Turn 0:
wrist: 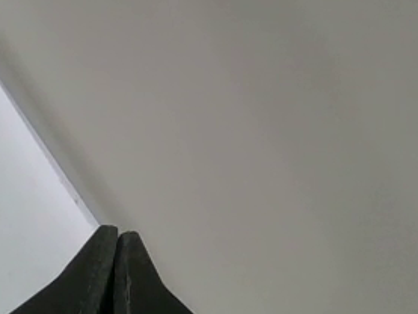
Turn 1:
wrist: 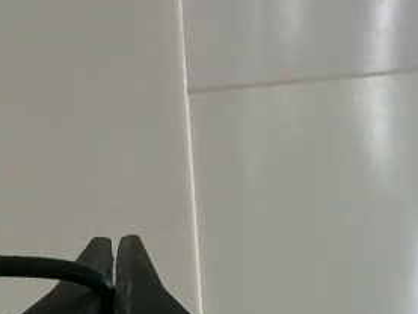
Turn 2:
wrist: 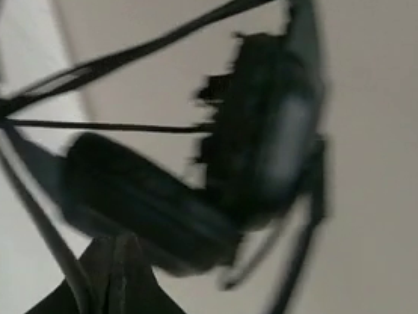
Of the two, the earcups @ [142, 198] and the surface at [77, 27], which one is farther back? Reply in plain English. the surface at [77, 27]
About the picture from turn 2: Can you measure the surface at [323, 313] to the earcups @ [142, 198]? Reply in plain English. Roughly 43.9 cm in a straight line.
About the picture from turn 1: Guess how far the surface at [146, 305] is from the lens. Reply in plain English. 9.5 cm.
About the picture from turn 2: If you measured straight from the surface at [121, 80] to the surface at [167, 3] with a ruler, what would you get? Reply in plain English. That's roughly 11.5 cm.
